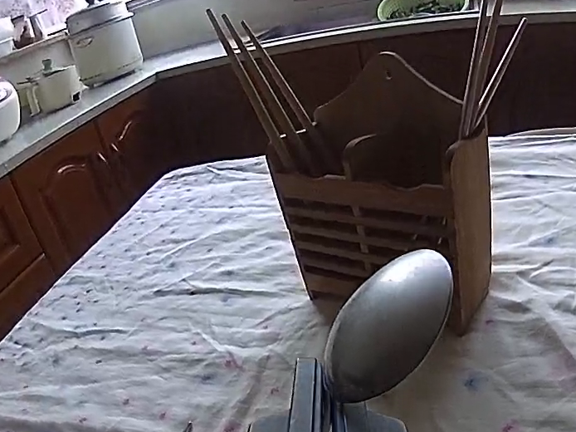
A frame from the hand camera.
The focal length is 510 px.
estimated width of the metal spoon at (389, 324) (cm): 2.1
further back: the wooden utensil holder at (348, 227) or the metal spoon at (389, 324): wooden utensil holder
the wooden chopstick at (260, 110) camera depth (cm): 36.6
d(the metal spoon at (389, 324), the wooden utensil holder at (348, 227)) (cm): 26.4
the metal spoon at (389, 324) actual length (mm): 40
